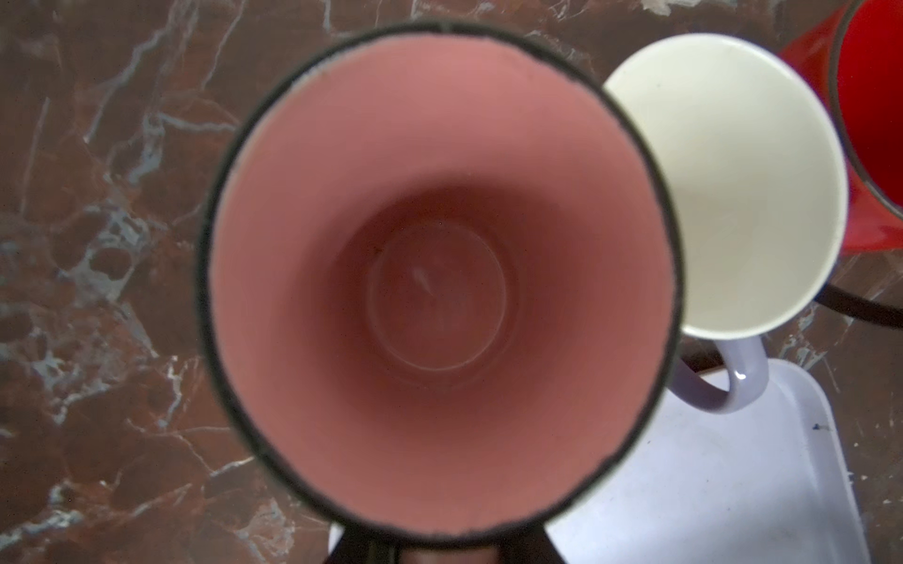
TCP to the white mug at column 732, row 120 along tool axis: 0.060 m
end effector to the handle at column 744, row 357 axial: 0.022 m
in-plane offset from the gripper axis to the white mug: 0.101 m to the right, then 0.085 m up
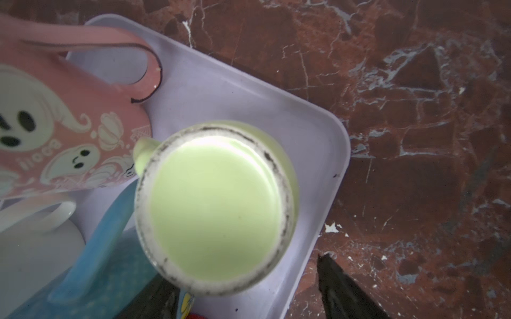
TCP to the pink ghost mug at column 73, row 121 along tool axis: 0.039 m
end effector to the mug handle at column 52, row 38 axial: 0.048 m
in-plane offset from the gripper axis to the pink ghost mug at column 73, row 121: 0.097 m to the left, then 0.061 m up
